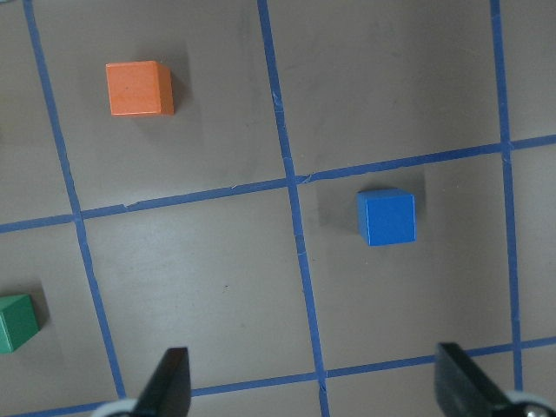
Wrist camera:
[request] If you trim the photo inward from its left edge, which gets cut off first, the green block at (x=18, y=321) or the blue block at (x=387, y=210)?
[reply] The green block
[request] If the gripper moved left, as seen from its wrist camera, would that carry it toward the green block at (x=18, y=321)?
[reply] Yes
